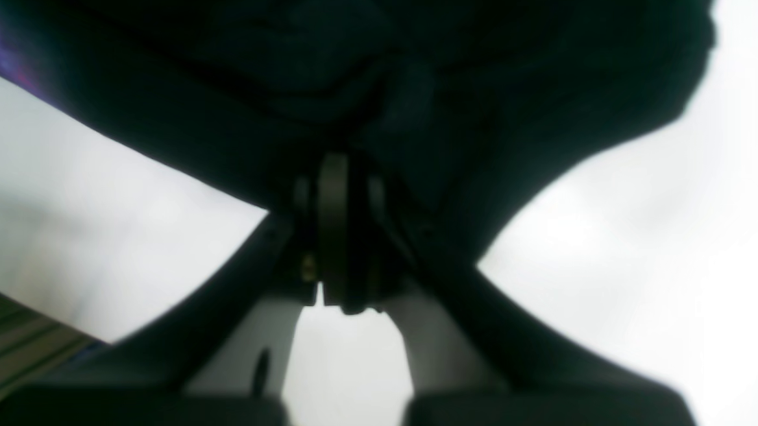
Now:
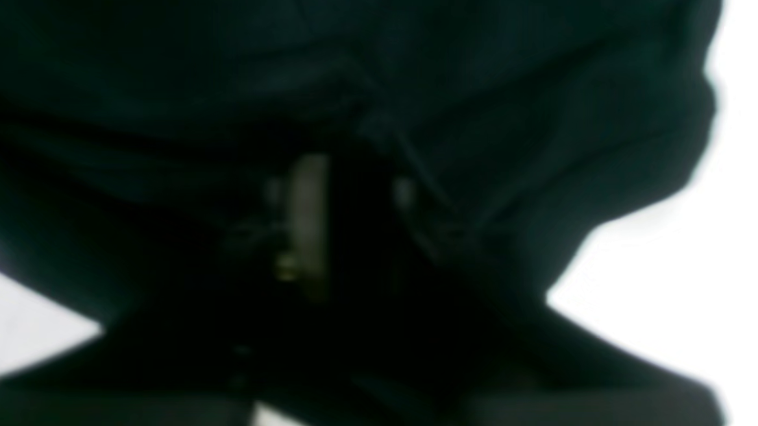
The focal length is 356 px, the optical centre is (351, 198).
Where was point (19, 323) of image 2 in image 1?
[141, 185]
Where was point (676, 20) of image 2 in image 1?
out of view
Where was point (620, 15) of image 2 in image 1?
out of view
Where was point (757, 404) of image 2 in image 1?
out of view
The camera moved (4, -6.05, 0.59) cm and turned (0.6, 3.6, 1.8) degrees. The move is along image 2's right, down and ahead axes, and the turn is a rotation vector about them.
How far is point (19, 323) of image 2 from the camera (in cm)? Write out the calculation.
Same point in image 1: (141, 185)
Lens distortion: small
Corrected for the turn = (141, 185) rotated by (-0.6, -3.6, -1.8) degrees = (109, 196)
Disparity in y = 196 - 323 = -127 px
Pixels from centre = 196 - 198 = -2 px
Depth = (focal length * move down - pixels from centre * move ahead) / disparity = (356 * (-6.05) - (-2) * 0.59) / (-127) = (-2153.8 - (-1.18)) / (-127) = -2152.62 / (-127) = 16.9 cm
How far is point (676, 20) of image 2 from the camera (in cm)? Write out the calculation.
Same point in image 1: out of view, so can't triangulate
Estimated depth: about 12.3 cm
